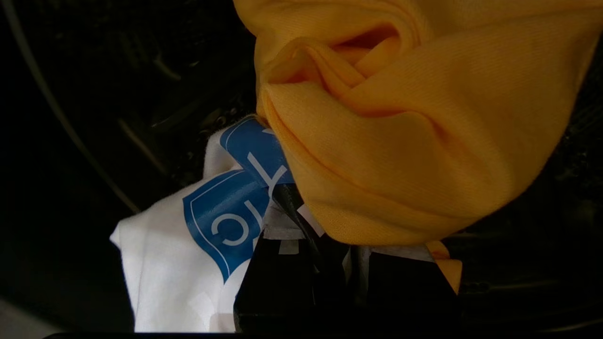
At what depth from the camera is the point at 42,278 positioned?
0.213 meters

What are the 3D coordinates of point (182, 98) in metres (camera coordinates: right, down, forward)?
(-0.164, -0.096, 0.413)

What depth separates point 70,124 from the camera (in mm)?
238

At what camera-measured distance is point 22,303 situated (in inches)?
8.16

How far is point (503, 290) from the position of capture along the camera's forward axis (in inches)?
10.11

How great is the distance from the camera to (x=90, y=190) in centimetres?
24.7

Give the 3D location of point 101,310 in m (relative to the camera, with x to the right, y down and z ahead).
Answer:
(-0.157, 0.111, 0.234)

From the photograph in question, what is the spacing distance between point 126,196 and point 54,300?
0.308 ft

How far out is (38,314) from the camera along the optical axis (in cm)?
21.5

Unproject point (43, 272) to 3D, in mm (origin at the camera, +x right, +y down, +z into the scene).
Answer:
(-184, 74, 213)

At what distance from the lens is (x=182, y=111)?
1.334 ft

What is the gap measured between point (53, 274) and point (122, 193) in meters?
0.078

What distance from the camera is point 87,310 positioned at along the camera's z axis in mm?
228

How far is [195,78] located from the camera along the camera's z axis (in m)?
0.440
